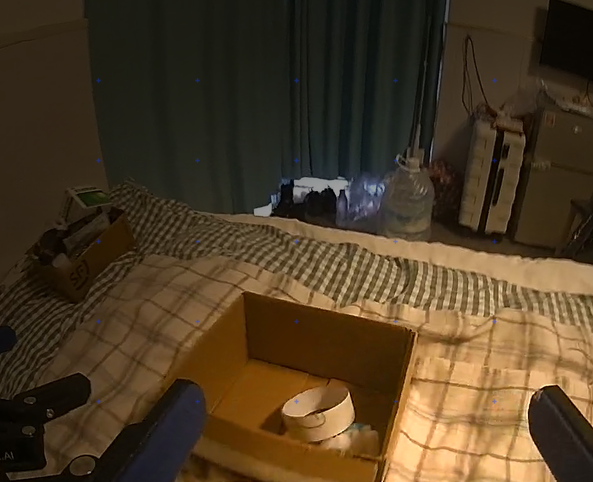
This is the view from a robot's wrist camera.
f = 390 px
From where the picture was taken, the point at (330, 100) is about eight feet away.
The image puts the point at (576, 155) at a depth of five feet.
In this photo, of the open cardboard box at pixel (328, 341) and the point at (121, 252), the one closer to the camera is the open cardboard box at pixel (328, 341).
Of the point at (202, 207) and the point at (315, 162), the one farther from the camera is the point at (315, 162).
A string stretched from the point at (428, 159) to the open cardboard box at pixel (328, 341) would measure seven feet.
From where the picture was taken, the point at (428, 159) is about eight feet away.
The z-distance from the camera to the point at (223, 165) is six feet.
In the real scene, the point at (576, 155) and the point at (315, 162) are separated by five feet, point to point.
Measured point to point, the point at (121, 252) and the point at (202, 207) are three feet apart.
